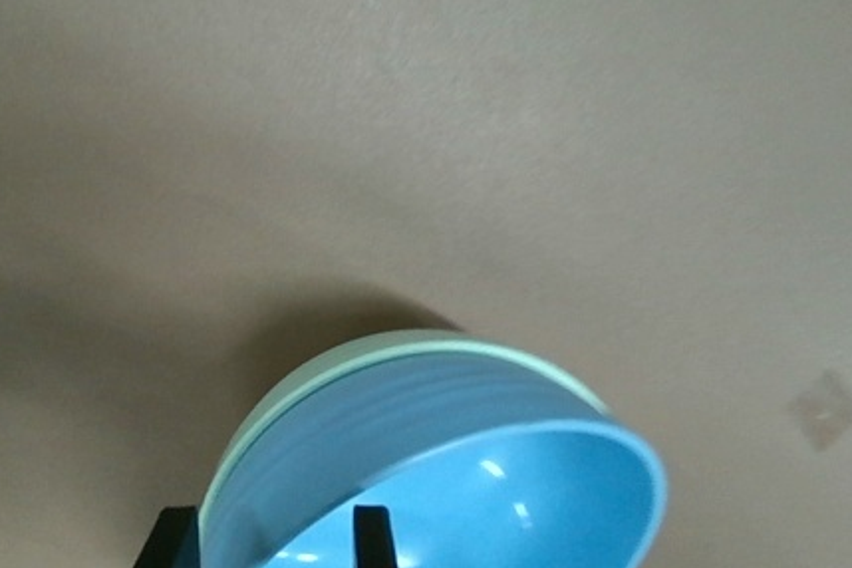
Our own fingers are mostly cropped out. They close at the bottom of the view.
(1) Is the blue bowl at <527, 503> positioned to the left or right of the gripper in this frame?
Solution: For the blue bowl at <527, 503>, it's right.
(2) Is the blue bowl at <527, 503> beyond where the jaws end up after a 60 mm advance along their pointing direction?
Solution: yep
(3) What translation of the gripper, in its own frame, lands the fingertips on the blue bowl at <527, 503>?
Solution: It's 74 mm to the right, 22 mm down and 77 mm forward in the gripper's frame.
